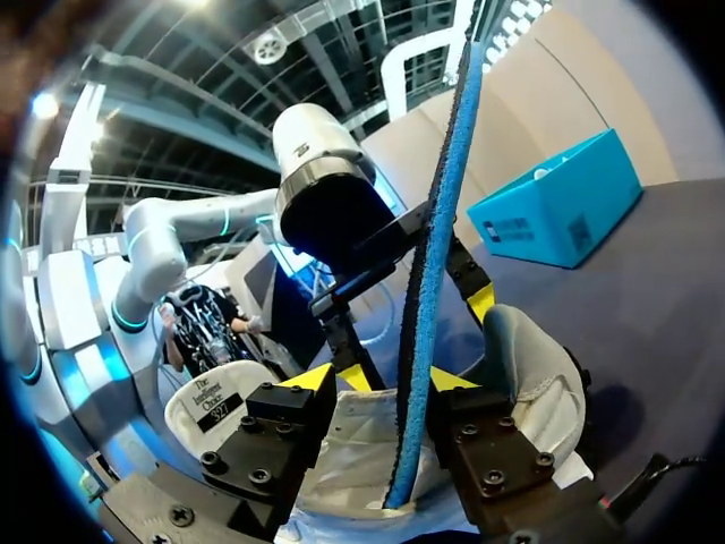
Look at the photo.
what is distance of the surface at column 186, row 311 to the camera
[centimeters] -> 91.8
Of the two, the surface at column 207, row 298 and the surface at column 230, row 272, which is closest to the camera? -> surface at column 207, row 298
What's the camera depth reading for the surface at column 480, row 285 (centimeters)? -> 14.3
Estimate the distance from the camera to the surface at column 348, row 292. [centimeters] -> 19.3
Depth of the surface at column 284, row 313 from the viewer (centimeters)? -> 201.0
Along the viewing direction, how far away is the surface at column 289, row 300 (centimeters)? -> 205.5
